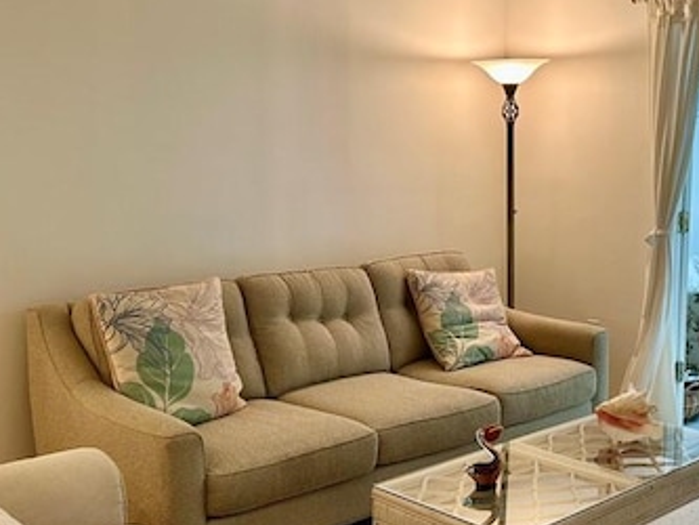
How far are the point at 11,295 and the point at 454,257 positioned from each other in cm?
199

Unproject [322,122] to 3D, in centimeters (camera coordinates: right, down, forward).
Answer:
(-11, -60, 445)

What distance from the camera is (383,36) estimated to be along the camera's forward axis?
15.2 ft

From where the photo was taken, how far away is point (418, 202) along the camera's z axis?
4.89m

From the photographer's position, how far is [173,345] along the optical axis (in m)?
3.54

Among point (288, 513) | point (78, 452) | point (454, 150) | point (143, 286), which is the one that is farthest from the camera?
point (454, 150)

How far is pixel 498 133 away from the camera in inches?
207

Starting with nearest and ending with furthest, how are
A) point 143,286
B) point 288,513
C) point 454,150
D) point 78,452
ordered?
point 78,452
point 288,513
point 143,286
point 454,150

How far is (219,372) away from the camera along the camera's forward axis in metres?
3.60

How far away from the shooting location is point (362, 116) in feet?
15.1

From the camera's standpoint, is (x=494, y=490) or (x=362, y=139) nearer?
(x=494, y=490)

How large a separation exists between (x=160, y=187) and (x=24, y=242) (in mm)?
553

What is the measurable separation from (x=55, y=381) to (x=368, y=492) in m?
1.08

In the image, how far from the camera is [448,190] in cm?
503

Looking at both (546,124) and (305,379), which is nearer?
(305,379)

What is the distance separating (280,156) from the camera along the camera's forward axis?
4310mm

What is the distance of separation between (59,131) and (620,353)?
279cm

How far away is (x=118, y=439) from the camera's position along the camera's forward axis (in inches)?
124

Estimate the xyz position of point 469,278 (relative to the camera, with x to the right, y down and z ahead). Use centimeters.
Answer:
(53, 7, 453)

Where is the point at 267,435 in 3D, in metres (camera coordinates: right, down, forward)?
(-0.25, 0.55, 3.31)

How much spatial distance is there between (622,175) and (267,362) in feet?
6.57

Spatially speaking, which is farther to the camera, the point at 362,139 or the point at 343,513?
the point at 362,139

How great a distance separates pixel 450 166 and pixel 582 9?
3.31ft
